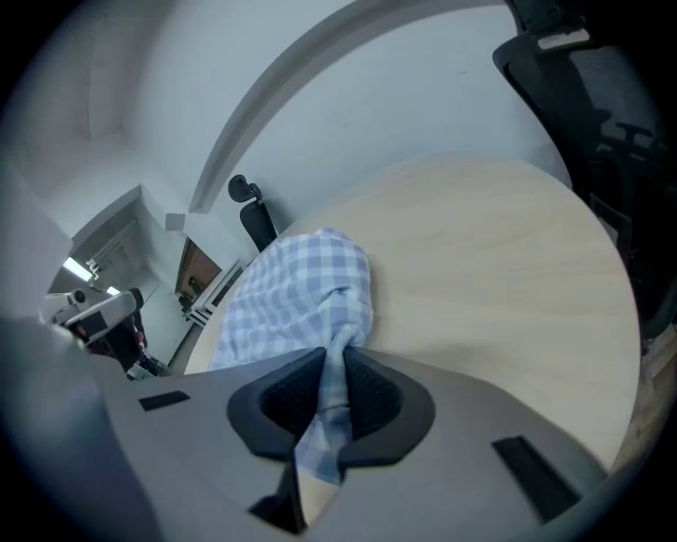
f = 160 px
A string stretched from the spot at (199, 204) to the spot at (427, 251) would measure 2.011 m.
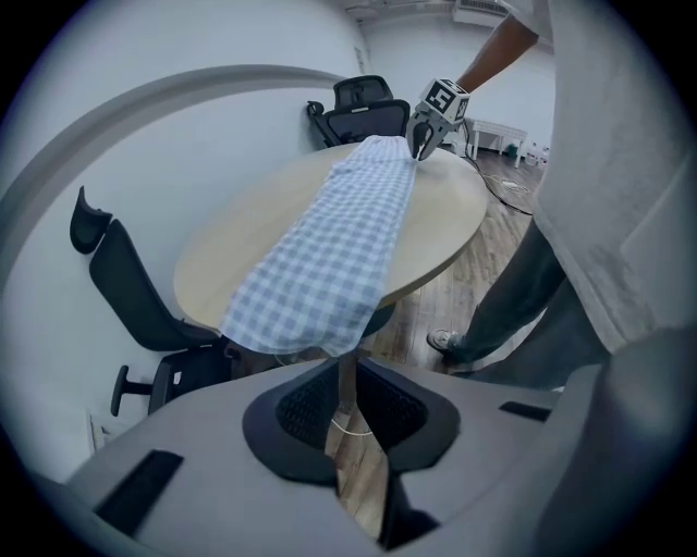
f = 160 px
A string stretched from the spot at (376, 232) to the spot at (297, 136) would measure 1.747 m.
